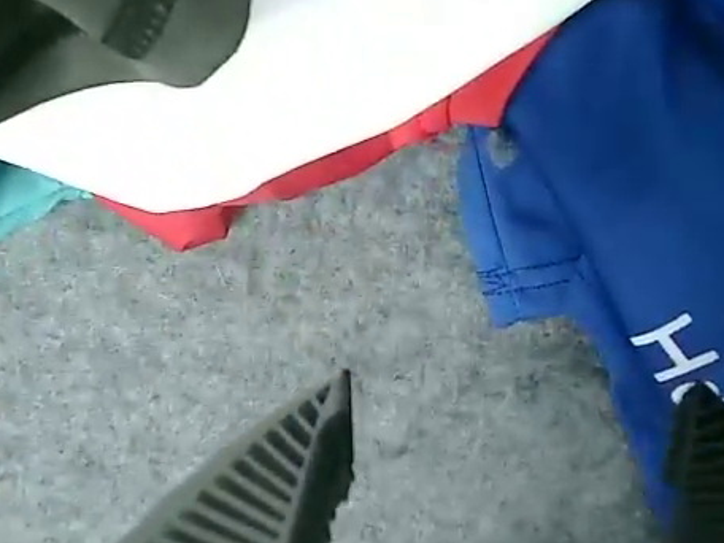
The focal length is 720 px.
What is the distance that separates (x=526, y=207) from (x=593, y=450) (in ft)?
0.298

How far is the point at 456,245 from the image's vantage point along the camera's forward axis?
19.9cm

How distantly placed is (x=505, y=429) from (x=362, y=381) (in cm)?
5.2

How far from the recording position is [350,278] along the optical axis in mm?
198

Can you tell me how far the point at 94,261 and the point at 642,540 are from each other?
8.15 inches

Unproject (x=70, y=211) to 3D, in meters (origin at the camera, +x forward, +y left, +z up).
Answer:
(0.188, 0.074, 0.015)

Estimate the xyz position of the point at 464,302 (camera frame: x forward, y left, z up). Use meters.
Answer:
(0.207, -0.030, -0.009)

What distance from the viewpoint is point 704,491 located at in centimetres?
9.6

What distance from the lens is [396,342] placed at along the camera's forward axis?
208 millimetres

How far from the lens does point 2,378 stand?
0.205m

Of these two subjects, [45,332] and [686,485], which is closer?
[686,485]

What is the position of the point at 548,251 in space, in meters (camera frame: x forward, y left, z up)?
(0.201, -0.053, 0.006)

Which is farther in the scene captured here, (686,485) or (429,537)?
(429,537)

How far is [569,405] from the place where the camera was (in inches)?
8.96

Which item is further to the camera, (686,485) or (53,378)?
(53,378)

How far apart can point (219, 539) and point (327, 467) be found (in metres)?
0.024

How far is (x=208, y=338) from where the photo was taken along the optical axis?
0.198 meters

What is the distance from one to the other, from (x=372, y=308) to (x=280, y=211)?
0.123 ft

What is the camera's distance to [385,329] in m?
0.205

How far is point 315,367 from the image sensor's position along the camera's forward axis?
20.5 cm

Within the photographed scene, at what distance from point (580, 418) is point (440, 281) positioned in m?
0.071
